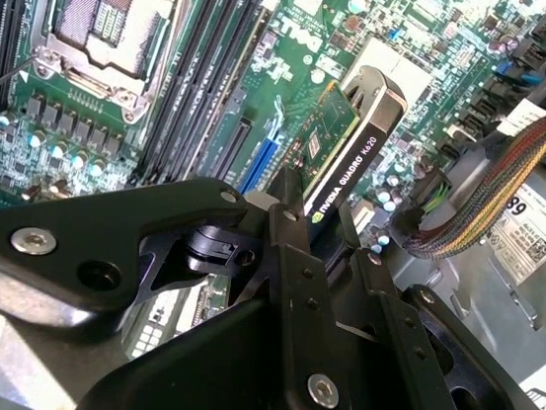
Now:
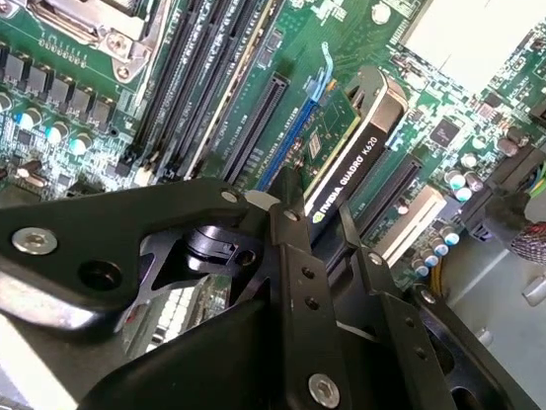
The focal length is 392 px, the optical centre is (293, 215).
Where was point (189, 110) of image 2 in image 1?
[178, 143]
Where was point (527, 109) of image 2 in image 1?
[434, 143]
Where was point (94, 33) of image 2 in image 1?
[108, 89]
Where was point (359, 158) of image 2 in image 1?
moved
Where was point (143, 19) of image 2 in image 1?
[144, 81]
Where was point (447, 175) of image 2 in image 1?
[377, 191]
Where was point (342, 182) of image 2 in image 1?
moved
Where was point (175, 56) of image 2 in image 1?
[167, 106]
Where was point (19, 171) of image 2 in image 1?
[50, 188]
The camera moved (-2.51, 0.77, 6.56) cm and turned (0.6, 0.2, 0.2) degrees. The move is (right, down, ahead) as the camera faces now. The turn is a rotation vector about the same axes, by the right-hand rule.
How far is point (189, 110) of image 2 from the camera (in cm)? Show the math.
Same point in image 1: (178, 143)
Lens distortion: small
Corrected for the turn = (178, 143) rotated by (-0.6, -0.2, -0.2) degrees = (176, 148)
Shift in y = 148 - 110 = 38 px
Pixels from centre = 148 - 215 = -67 px
Depth = (focal length * move down - pixels from centre * move ahead) / shift = (392 * 0.77 - (-67) * 6.56) / 38 = (301.84 - (-439.52)) / 38 = 741.36 / 38 = 19.5 cm
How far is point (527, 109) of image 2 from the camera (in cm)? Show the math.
Same point in image 1: (434, 143)
Lens distortion: small
Corrected for the turn = (434, 143) rotated by (-0.6, -0.2, -0.2) degrees = (432, 147)
Shift in x = 432 - 527 = -95 px
Pixels from centre = 432 - 293 = 139 px
Depth = (focal length * move right - pixels from centre * move ahead) / shift = (392 * (-2.51) - 139 * 6.56) / (-95) = (-983.92 - 911.84) / (-95) = -1895.76 / (-95) = 20.0 cm
